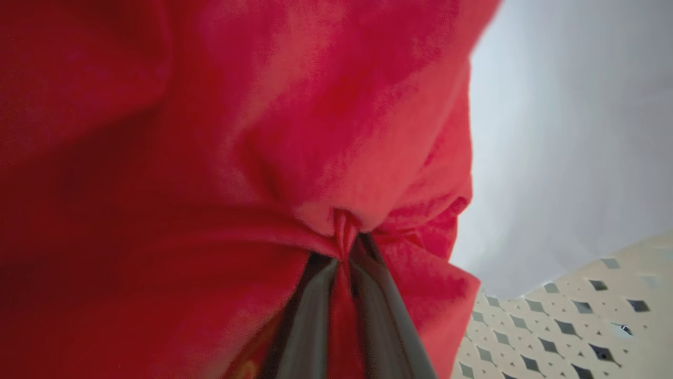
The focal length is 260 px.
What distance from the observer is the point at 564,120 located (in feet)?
0.332

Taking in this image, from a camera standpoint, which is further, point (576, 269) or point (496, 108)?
point (576, 269)

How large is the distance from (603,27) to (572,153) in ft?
0.161

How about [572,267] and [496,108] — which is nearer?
[496,108]

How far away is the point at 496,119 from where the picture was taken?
0.351 feet

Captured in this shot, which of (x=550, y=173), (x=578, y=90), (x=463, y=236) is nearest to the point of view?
(x=578, y=90)

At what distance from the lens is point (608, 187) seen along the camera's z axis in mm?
104

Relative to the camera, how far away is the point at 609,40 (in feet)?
0.265

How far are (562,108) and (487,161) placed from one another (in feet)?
0.113

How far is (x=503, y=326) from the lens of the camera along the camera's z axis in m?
0.138

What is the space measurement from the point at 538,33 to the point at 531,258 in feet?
0.368

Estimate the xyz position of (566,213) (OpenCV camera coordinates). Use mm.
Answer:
(112, 14, 120)

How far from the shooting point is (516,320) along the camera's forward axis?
13.6cm

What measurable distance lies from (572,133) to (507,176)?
1.17 inches

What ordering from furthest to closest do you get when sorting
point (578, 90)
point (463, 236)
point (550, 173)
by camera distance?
point (463, 236) → point (550, 173) → point (578, 90)

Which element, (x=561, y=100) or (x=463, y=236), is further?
(x=463, y=236)

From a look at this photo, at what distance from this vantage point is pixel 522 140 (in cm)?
11.0

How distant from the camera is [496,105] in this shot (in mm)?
103

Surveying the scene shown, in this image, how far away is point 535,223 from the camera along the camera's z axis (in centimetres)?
12.9

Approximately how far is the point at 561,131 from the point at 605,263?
2.71 inches

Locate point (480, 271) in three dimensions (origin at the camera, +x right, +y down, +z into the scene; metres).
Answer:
(0.087, 0.053, 0.151)

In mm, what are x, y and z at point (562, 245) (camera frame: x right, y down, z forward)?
(117, 31, 127)
